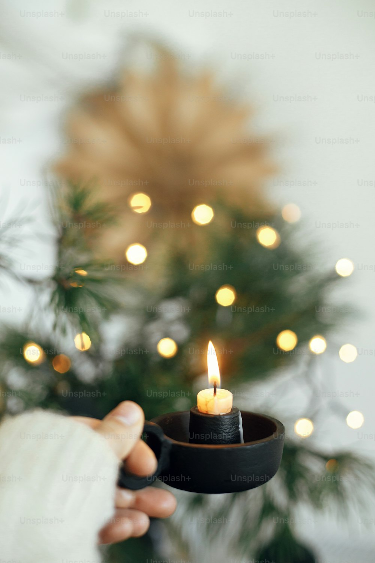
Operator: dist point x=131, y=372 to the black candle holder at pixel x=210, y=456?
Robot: 19.4 centimeters
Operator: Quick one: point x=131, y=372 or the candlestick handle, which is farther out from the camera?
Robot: point x=131, y=372
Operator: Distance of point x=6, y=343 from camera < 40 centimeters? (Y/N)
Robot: N
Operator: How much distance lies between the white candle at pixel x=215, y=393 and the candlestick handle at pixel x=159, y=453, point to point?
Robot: 8.6 centimeters
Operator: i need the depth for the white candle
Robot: 60.3 centimeters
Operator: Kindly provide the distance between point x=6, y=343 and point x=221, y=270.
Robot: 26.4 centimeters
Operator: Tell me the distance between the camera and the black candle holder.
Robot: 53.9 centimeters
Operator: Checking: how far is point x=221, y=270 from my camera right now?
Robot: 79.4 centimeters
